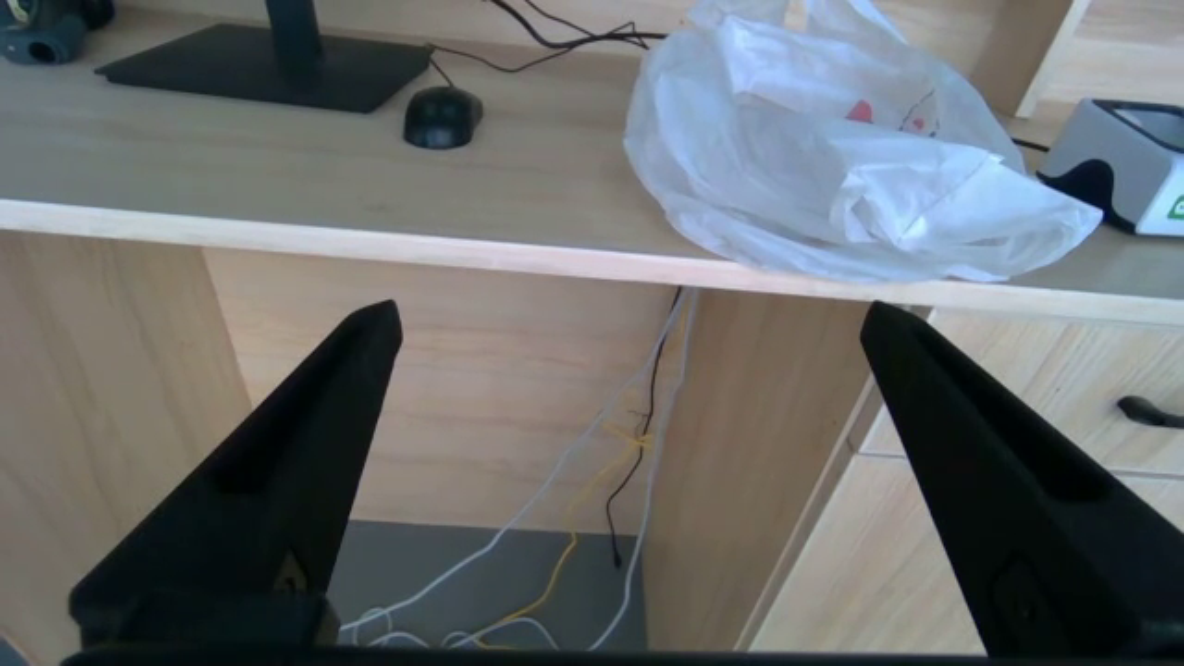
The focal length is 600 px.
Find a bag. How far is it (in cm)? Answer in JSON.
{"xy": [851, 150], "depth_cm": 23.5}
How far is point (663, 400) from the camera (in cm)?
96.6
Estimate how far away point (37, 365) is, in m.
0.622
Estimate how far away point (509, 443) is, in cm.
107.8
